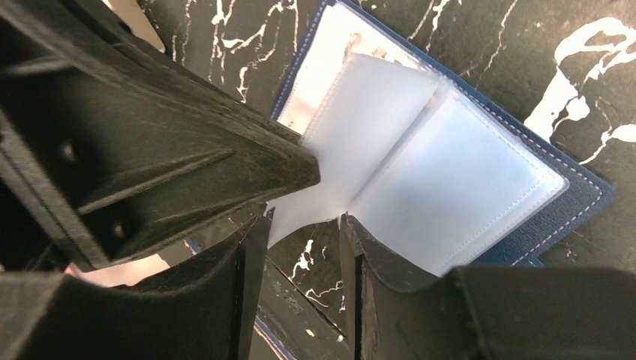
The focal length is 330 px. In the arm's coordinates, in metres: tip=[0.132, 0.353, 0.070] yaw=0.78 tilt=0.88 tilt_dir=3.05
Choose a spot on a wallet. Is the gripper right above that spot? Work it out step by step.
Wallet: pixel (464, 193)
Where the gripper would land: (342, 204)
Offset right in the picture: about 0.057 m
Offset up in the picture: about 0.012 m
Picture right, in the arm's axes = (cos(yaw), sin(yaw)) = (cos(0.78), sin(0.78)) = (0.711, 0.703)
Picture up, in the arm's axes = (-sin(yaw), cos(yaw)) = (-0.703, 0.711)
Move = offset right * picture right + offset up * picture up = 0.057 * (0.711, 0.703) + 0.012 * (-0.703, 0.711) = (0.032, 0.049) m
Goal = tip + move = (0.132, 0.353) + (0.032, 0.049) = (0.164, 0.402) m
Distance to move = sqrt(0.032^2 + 0.049^2) = 0.059 m
Lined up (within 0.02 m)? 0.059 >= 0.02, so no
